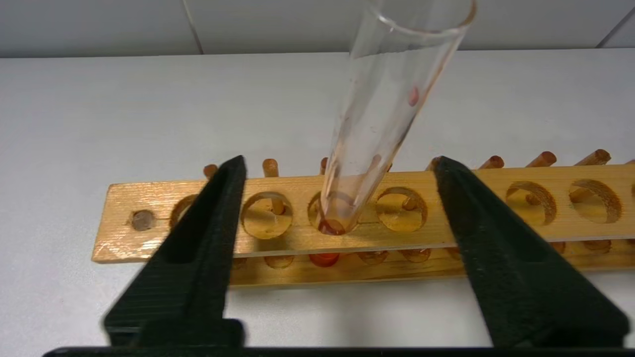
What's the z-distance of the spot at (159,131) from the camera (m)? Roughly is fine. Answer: ~0.27 meters
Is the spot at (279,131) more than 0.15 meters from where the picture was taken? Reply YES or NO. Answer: YES
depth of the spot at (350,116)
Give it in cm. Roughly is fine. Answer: ~7 centimeters
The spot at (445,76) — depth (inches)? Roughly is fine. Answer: ~12 inches
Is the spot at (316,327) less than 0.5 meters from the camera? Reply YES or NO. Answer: YES
